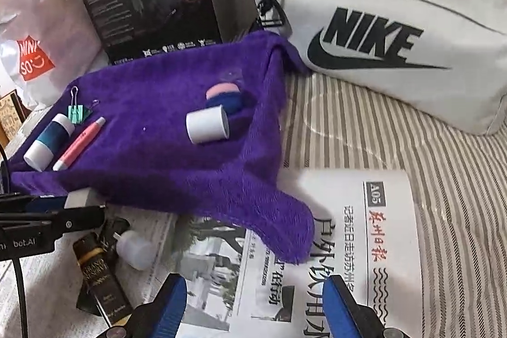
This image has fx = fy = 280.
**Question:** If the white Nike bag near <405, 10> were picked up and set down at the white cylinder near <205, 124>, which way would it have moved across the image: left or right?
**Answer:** left

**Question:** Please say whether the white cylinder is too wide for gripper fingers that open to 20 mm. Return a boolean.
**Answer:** true

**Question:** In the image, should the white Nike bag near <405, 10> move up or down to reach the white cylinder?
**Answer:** down

